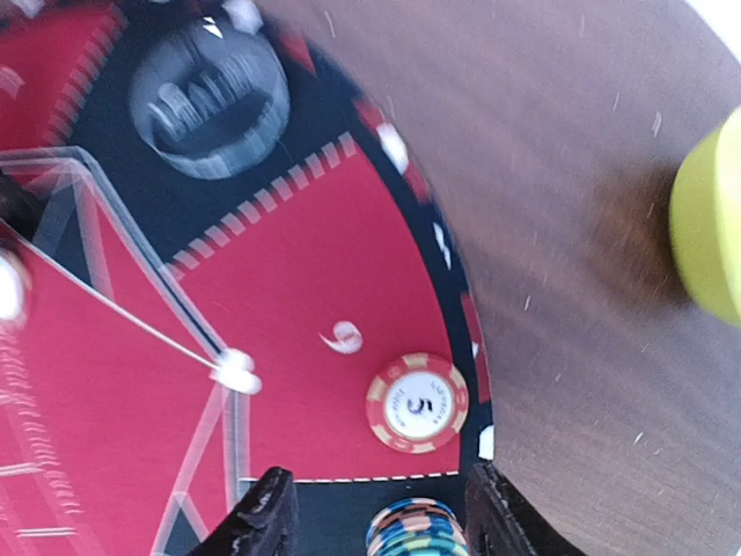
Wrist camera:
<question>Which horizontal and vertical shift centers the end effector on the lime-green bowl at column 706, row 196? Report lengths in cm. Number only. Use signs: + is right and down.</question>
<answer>(13.9, -6.8)</answer>
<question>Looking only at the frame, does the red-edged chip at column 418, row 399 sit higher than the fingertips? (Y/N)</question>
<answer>Y</answer>
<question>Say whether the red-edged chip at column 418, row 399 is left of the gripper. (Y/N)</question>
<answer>N</answer>
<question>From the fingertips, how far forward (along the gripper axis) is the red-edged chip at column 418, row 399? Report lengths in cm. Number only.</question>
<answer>5.0</answer>
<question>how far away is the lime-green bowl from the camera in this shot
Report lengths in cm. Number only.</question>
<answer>12.4</answer>
